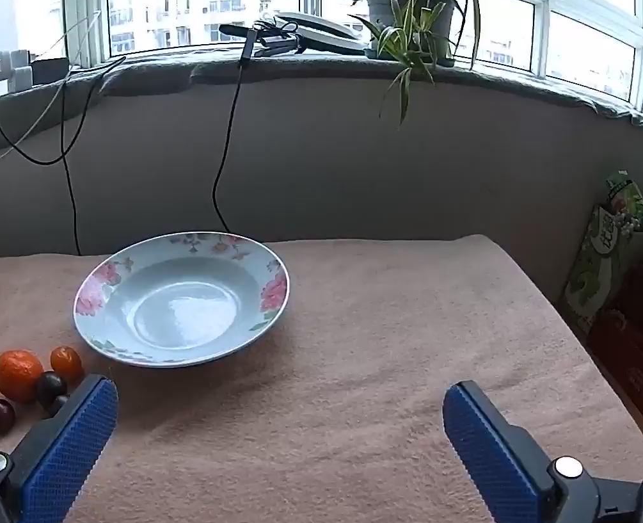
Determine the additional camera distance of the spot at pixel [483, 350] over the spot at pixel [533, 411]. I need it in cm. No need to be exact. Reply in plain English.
The depth of the spot at pixel [483, 350] minus the depth of the spot at pixel [533, 411] comes out to 6 cm.

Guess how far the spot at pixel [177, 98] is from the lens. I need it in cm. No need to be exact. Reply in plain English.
The range from the camera to the spot at pixel [177, 98] is 45 cm.

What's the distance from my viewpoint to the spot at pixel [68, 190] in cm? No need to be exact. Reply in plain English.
The z-distance from the camera to the spot at pixel [68, 190] is 47 cm.

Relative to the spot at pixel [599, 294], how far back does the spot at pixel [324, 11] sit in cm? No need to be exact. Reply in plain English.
From the viewpoint, the spot at pixel [324, 11] is farther than the spot at pixel [599, 294] by approximately 45 cm.

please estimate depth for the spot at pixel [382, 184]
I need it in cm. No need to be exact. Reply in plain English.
Relative to the camera, the spot at pixel [382, 184] sits at a depth of 56 cm.

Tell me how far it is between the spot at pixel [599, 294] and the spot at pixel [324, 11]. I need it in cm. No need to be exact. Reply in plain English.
The segment joining the spot at pixel [599, 294] and the spot at pixel [324, 11] has a length of 110 cm.

